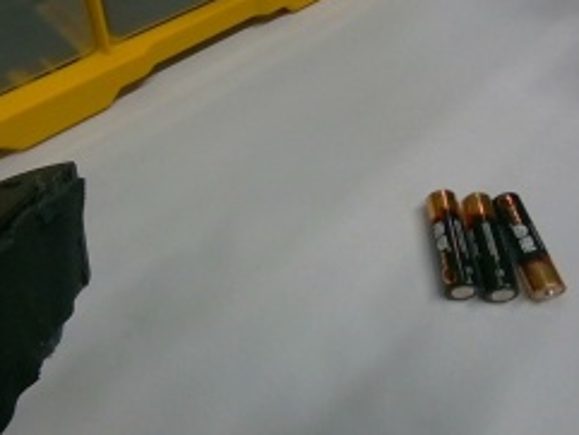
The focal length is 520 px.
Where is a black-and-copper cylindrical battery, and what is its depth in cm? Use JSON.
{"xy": [496, 275], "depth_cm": 21.1}
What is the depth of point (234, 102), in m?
0.29
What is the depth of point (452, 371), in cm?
19.7
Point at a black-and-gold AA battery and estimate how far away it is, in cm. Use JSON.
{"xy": [524, 243], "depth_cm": 22.2}
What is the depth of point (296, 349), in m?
0.20
